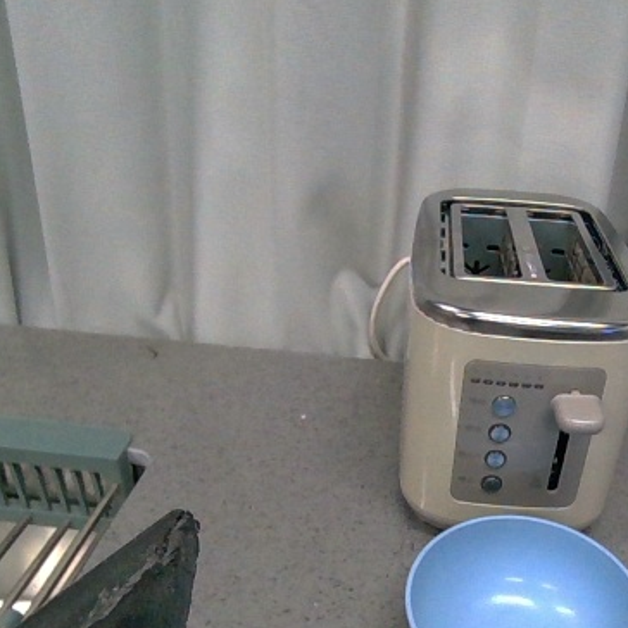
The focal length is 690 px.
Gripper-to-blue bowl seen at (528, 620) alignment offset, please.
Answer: 6 cm to the right and 27 cm down
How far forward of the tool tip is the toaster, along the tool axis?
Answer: approx. 29 cm
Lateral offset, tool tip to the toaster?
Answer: 6 cm to the right
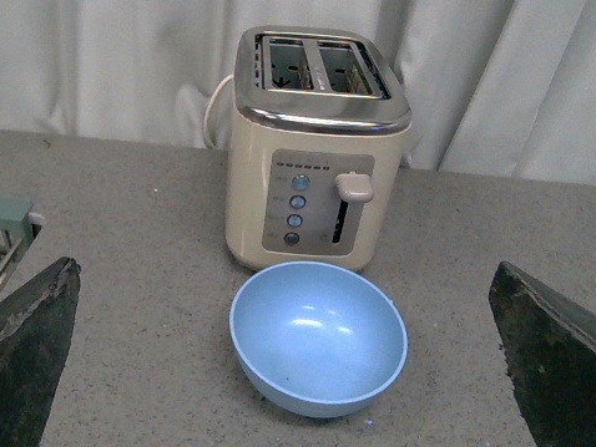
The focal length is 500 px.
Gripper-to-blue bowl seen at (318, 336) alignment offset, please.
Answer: 6 cm to the right and 27 cm down
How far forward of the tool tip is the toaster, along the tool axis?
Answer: approx. 29 cm
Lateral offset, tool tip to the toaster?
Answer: 6 cm to the right
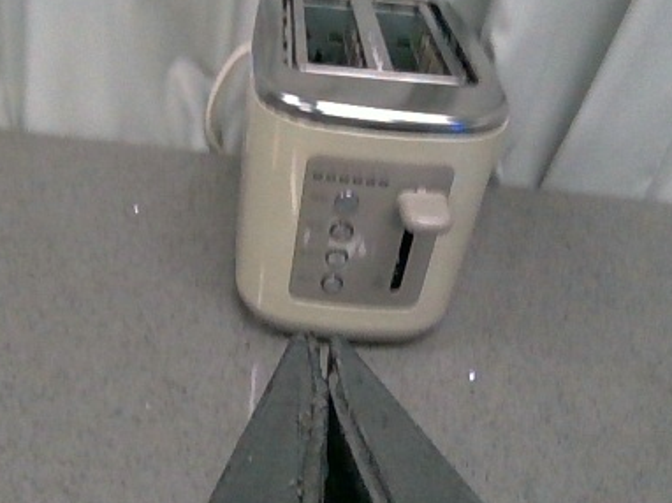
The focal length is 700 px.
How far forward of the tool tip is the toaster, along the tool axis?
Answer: approx. 28 cm
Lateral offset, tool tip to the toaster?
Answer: 6 cm to the right
